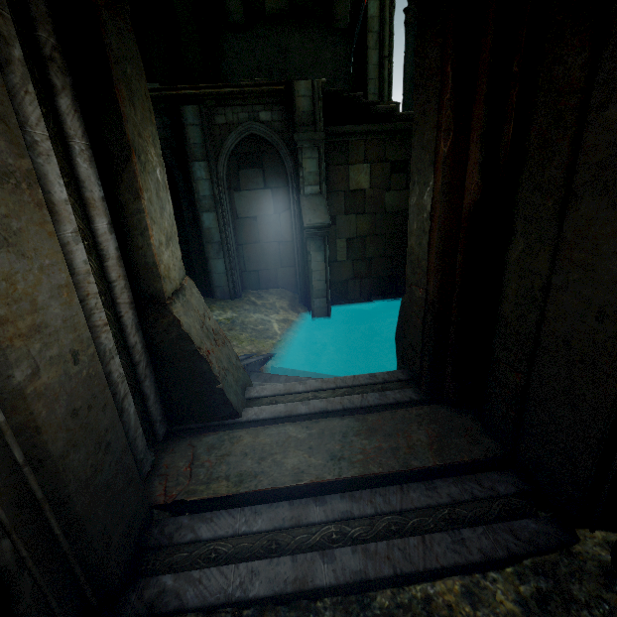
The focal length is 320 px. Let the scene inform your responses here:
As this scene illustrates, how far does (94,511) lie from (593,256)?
103 inches

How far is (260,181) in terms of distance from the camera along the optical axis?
29.4 feet

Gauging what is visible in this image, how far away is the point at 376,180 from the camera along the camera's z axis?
8.99 meters

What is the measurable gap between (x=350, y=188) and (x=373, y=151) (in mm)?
1147

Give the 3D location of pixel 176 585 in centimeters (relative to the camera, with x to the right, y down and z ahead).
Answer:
(-68, 142, 166)

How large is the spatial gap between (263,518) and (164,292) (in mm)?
1670

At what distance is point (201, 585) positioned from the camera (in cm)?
165

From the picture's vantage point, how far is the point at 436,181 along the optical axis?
2.29m

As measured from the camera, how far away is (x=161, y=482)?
222cm

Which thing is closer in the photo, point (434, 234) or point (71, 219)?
point (71, 219)

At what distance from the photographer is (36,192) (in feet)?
4.27

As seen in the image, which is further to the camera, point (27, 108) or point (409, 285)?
point (409, 285)

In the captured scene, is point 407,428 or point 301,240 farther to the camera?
point 301,240

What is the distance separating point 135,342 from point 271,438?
1.26 meters

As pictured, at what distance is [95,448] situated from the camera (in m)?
1.54

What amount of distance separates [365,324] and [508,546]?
802cm

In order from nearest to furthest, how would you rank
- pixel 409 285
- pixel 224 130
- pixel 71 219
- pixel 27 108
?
pixel 27 108 < pixel 71 219 < pixel 409 285 < pixel 224 130

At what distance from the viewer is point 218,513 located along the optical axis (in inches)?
78.9

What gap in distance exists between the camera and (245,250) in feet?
31.6

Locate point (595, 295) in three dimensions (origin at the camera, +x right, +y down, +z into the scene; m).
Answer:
(1.36, -0.07, 1.50)

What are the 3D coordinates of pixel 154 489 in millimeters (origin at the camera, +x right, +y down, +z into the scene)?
(-1043, 1221, 2167)

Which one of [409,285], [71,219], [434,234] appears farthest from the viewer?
[409,285]

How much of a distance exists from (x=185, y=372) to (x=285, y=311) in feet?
22.5
